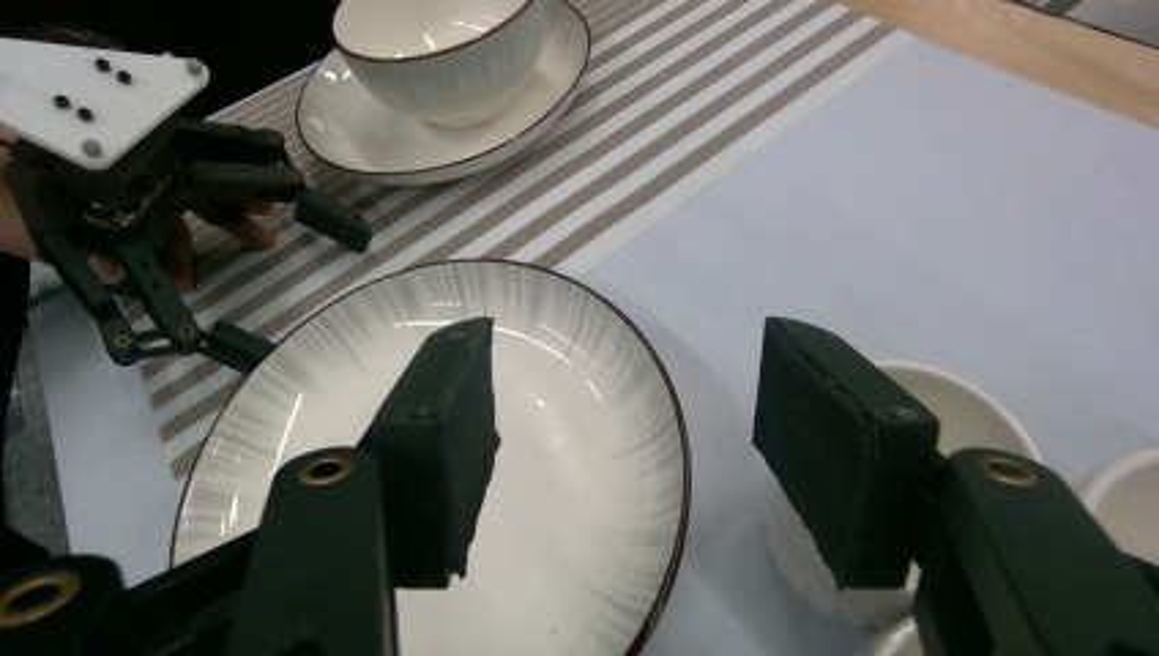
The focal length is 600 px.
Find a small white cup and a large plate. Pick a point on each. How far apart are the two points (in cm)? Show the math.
Small white cup: pixel (441, 56), depth ≈ 28.2 cm
Large plate: pixel (561, 594), depth ≈ 19.5 cm
Offset across the image ≈ 22.5 cm
Depth offset = 28.2 − 19.5 = 8.7 cm
Total distance = √(offset across the image² + depth offset²) = √(22.5² + 8.7²) = 24.1 cm
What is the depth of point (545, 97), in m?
0.354
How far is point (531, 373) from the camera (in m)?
0.244
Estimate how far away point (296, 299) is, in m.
0.311
